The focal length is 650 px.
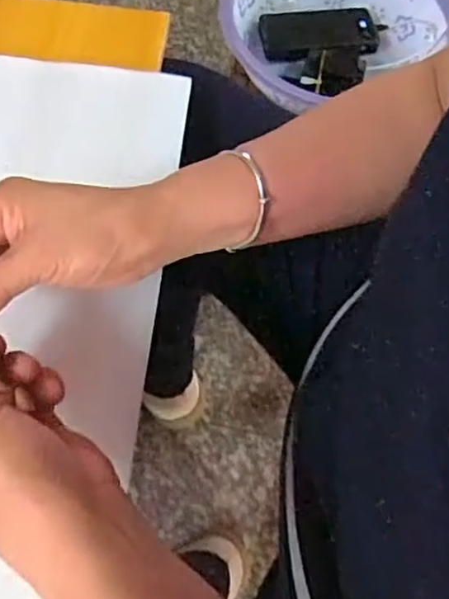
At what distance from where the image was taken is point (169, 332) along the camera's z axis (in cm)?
83.1

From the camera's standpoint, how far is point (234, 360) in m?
0.922

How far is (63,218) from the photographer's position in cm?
32.7

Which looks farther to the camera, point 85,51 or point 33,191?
point 85,51

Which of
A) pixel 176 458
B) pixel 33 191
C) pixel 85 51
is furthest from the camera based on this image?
pixel 176 458

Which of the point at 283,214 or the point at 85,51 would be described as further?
the point at 85,51

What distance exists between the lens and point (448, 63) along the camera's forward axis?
379 millimetres

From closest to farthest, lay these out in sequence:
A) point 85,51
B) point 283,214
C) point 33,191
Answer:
point 33,191 → point 283,214 → point 85,51

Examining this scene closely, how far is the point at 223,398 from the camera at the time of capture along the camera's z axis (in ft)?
2.970

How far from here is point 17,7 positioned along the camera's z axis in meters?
0.503

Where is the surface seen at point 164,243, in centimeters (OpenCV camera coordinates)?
(-3.2, -3.1, 34.8)

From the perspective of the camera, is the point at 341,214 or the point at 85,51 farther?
the point at 85,51

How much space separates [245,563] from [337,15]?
27.52 inches

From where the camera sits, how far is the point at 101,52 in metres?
0.540

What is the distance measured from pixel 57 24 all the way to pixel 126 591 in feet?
1.420

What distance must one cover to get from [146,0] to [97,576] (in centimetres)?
102.2

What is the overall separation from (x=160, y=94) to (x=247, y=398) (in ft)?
1.703

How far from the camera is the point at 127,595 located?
27.8 cm

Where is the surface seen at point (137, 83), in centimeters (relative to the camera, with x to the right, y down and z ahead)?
(-6.7, -16.6, 47.3)

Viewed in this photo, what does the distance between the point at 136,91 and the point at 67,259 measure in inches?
7.85

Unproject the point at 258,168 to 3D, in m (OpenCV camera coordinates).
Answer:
(0.020, -0.078, 0.372)

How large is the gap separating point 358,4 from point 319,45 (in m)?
0.123

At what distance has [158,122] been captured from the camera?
1.552ft
